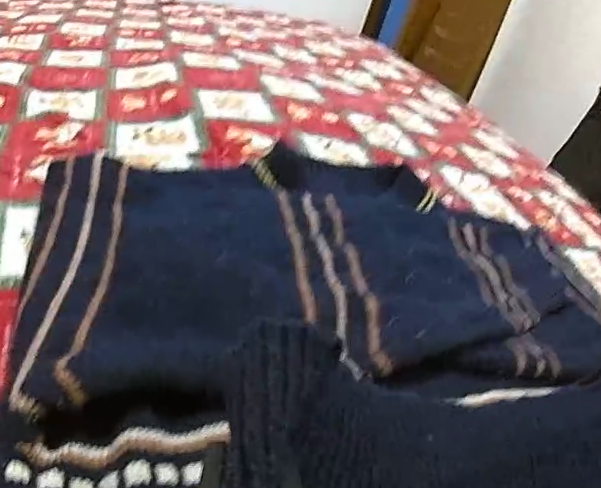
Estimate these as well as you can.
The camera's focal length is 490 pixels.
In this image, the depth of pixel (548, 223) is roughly 559 mm.
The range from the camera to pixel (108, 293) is 212 mm.
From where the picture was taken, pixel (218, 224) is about 277 mm away.
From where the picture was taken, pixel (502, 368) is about 272 mm away.
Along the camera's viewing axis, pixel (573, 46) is 2181 mm out.
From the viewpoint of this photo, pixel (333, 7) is 2289 mm away.
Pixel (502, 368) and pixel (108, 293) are 229 mm apart.
